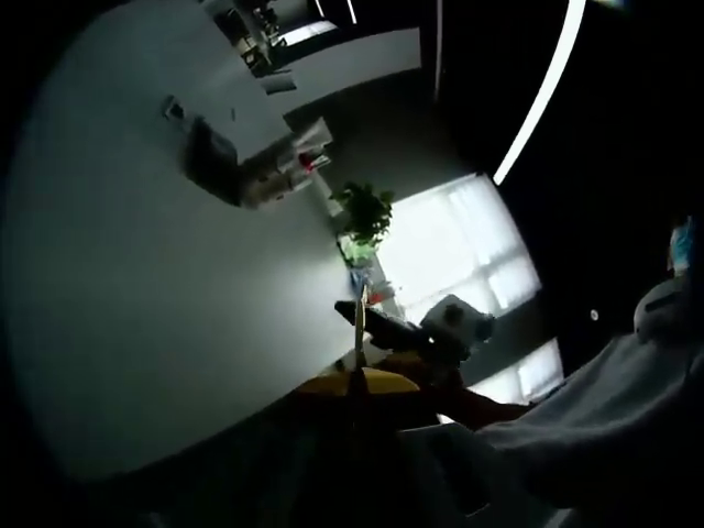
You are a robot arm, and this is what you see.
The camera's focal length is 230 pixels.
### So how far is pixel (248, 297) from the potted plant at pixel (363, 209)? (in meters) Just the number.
1.03

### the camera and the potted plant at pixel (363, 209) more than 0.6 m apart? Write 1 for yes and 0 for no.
1

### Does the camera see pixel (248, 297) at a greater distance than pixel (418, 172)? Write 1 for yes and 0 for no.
0

